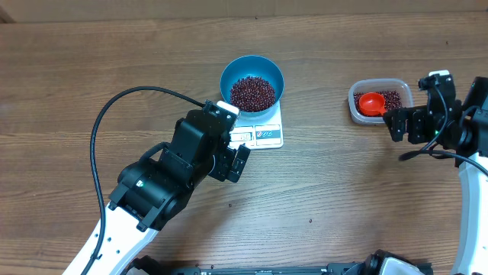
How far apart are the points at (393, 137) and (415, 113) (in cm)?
6.5
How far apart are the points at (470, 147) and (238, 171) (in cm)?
35.7
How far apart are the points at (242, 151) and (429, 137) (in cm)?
35.2
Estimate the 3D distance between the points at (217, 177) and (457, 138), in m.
0.380
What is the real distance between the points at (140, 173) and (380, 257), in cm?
52.1
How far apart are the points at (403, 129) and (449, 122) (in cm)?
9.0
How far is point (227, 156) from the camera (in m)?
0.590
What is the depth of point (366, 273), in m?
0.726
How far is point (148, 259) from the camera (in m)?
0.706
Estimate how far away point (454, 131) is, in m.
0.533
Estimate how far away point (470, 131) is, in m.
0.508
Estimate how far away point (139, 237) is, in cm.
41.9
